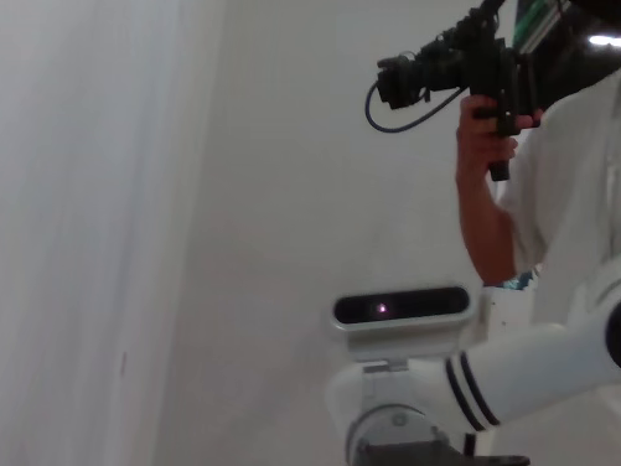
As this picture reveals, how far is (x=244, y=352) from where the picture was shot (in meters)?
1.774

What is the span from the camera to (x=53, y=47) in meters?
0.864

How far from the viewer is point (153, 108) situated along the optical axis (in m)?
1.295

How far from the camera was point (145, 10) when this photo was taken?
1.174 meters

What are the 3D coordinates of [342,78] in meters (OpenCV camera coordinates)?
(0.078, -0.374, 1.822)

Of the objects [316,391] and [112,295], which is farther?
[316,391]

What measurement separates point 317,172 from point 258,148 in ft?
0.508

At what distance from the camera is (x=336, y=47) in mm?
1826

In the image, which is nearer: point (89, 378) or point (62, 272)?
point (62, 272)

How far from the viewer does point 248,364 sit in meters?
1.772

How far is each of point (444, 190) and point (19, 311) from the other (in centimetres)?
116.2

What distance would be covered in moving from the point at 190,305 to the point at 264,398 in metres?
0.278

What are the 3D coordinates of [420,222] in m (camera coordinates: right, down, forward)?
(0.263, -0.025, 1.811)

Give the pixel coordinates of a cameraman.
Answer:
(564,151)

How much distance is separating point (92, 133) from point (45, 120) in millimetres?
155

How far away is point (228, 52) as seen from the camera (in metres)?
1.813

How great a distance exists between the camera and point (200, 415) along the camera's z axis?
69.32 inches
